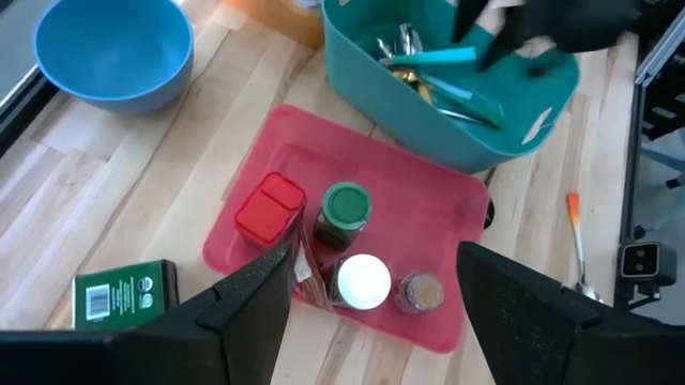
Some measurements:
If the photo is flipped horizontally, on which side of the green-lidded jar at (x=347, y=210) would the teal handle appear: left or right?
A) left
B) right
A
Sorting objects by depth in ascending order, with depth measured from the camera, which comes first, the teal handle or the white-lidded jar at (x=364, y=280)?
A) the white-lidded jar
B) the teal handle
A
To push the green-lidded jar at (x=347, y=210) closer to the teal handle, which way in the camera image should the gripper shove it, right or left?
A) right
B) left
A
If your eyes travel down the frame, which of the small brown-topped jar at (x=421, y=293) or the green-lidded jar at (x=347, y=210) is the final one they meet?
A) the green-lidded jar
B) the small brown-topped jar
B
